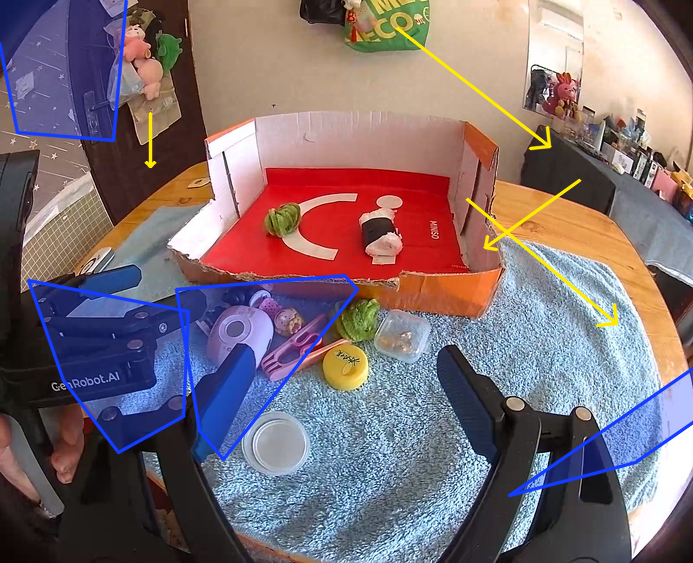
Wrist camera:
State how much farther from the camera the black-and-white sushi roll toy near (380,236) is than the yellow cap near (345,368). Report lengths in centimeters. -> Around 7.6 cm
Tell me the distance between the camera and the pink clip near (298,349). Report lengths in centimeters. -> Around 18.0 cm
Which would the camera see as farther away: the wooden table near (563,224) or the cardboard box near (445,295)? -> The wooden table
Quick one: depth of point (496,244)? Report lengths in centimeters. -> Around 17.6 cm
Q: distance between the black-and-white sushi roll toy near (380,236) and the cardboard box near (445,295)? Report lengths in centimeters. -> Around 8.8 cm
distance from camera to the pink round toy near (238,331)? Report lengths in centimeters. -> Around 17.2 cm
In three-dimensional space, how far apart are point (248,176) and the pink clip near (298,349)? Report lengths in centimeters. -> Around 25.5 cm
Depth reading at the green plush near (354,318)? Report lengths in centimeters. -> Around 17.8 cm
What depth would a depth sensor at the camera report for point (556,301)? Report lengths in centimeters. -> Around 19.7 cm
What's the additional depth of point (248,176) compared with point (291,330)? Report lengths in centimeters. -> Around 14.0 cm
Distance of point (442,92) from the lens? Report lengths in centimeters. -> Around 92.4 cm
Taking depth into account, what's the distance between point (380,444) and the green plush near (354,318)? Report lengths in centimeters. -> Around 8.5 cm
